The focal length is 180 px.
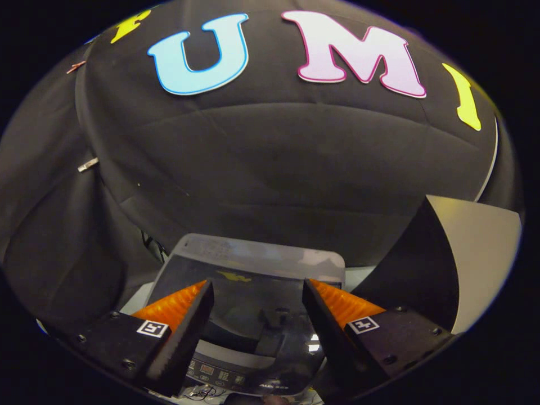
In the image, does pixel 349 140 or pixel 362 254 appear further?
pixel 362 254

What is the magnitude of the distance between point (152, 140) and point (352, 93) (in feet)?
2.05

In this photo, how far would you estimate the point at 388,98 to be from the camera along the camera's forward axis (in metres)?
0.31

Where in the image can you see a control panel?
(225, 374)

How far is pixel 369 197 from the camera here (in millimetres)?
512

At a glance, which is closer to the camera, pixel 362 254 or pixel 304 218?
pixel 304 218

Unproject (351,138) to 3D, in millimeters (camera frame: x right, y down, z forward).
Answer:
(209, -188, 414)

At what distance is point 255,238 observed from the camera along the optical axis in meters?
0.73

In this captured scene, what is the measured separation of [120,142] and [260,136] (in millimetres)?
581

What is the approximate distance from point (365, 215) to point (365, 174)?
0.17 metres

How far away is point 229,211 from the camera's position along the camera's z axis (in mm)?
658

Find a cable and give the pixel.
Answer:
(149, 242)

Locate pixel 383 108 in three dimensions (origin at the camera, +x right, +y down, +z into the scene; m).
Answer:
(0.286, -0.271, 0.335)

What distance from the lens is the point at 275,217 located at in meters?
0.64

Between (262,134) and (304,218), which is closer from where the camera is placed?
(262,134)

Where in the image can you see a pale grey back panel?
(259, 253)

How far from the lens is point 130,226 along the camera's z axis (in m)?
0.84

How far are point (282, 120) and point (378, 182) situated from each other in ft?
1.10

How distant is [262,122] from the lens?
0.43 meters

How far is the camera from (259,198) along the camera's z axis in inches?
23.40
